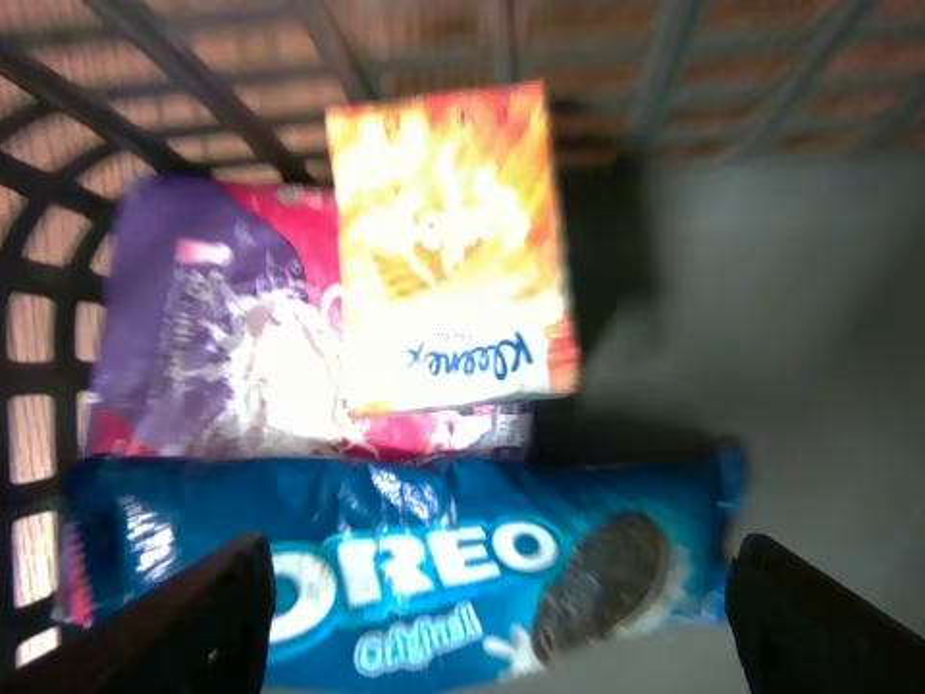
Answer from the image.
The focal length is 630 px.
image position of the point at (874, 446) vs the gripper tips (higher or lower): higher
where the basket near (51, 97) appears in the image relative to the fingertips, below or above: above
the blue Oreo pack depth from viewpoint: 6.2 inches
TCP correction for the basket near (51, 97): 4.0 inches left, 2.4 inches up
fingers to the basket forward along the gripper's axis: 3.3 inches
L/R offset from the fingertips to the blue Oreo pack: 0.3 inches left
